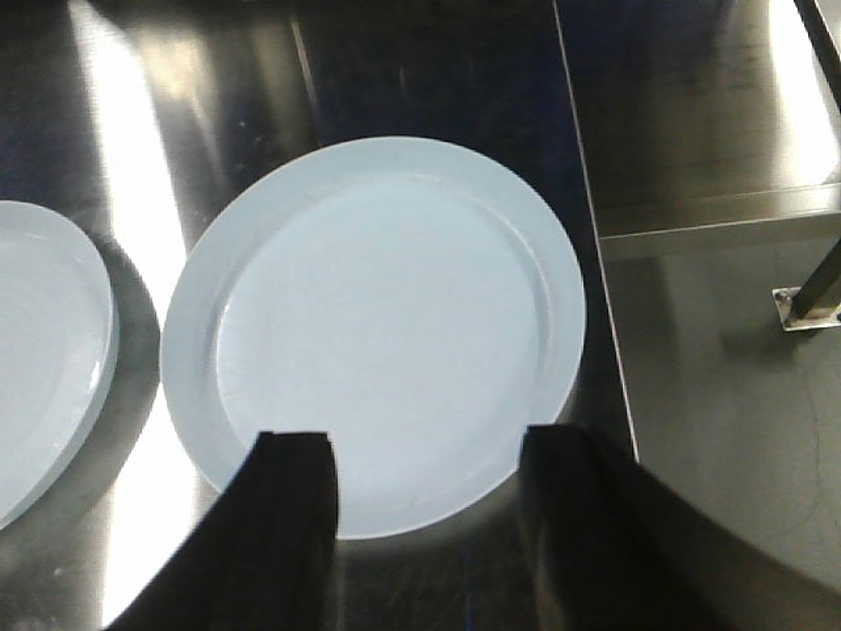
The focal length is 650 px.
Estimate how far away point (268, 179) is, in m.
0.32
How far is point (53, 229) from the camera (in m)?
0.35
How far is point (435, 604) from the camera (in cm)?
24.1
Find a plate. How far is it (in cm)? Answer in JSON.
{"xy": [384, 299], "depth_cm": 29.6}
